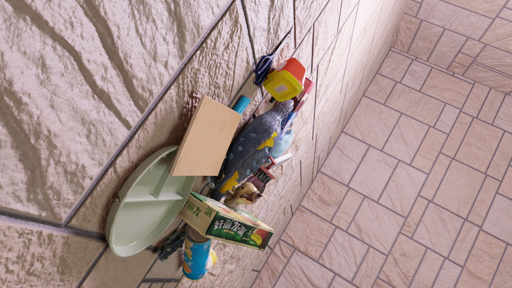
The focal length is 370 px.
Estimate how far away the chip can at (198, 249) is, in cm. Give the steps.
Opposite edges: (192, 227), (189, 279)
Physical span across the line of sight ≈ 13.7 cm
Span in the image = sqrt((192 - 189)^2 + (279 - 227)^2) = 52 px
Distance from the camera = focal length * physical span / span in the image = 370 * 13.7 / 52 = 97.5 cm
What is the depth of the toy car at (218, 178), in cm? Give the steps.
Opposite edges: (225, 157), (211, 188)
Physical span across the line of sight ≈ 8.1 cm
Span in the image = sqrt((225 - 211)^2 + (188 - 157)^2) = 34 px
Distance from the camera = focal length * physical span / span in the image = 370 * 8.1 / 34 = 88.1 cm
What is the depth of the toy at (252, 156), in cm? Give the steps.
Opposite edges: (291, 100), (210, 198)
Physical span across the line of sight ≈ 32.7 cm
Span in the image = sqrt((291 - 210)^2 + (198 - 100)^2) = 127 px
Distance from the camera = focal length * physical span / span in the image = 370 * 32.7 / 127 = 95.3 cm
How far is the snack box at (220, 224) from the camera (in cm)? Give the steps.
Opposite edges: (182, 207), (269, 240)
Physical span across the line of sight ≈ 22.0 cm
Span in the image = sqrt((269 - 182)^2 + (240 - 207)^2) = 93 px
Distance from the camera = focal length * physical span / span in the image = 370 * 22.0 / 93 = 87.5 cm
